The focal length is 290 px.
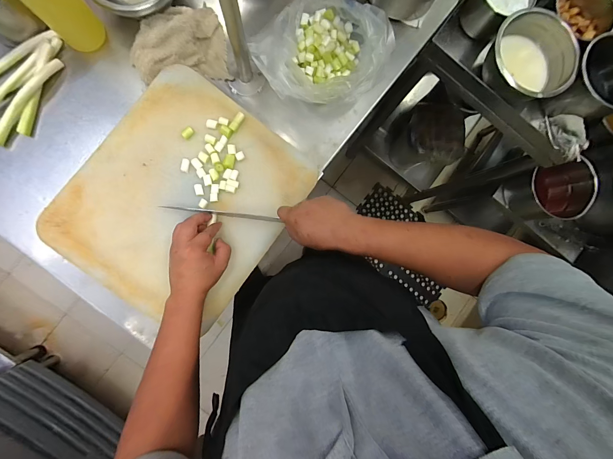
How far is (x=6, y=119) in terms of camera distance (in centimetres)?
49.7

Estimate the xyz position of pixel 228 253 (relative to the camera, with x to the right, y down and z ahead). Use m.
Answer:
(-0.130, 0.041, 0.485)

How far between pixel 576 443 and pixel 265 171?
19.19 inches

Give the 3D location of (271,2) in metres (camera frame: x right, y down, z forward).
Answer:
(-0.072, -0.468, 0.593)

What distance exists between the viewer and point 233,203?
1.692ft

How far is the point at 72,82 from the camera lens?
524 millimetres

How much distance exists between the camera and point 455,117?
3.395 feet

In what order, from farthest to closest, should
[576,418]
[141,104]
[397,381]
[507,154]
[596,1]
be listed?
[507,154], [596,1], [141,104], [397,381], [576,418]

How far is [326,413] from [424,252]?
23.5 centimetres

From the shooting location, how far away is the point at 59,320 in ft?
4.267

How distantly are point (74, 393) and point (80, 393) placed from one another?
0.020m

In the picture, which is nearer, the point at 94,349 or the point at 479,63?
the point at 479,63

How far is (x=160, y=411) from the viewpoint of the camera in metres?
0.349

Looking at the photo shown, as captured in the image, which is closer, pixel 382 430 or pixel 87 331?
pixel 382 430

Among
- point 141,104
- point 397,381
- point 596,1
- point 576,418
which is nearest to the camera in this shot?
point 576,418

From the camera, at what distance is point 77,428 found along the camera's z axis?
97.3cm

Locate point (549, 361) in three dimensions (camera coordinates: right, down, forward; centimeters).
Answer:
(16.9, 9.2, 20.0)

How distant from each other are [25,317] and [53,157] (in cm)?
120.3

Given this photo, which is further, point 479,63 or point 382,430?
point 479,63

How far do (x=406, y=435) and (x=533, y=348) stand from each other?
0.117 metres

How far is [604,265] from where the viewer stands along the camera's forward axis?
3.075ft

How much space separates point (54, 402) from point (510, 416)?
4.511ft

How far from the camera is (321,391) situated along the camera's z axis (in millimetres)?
258
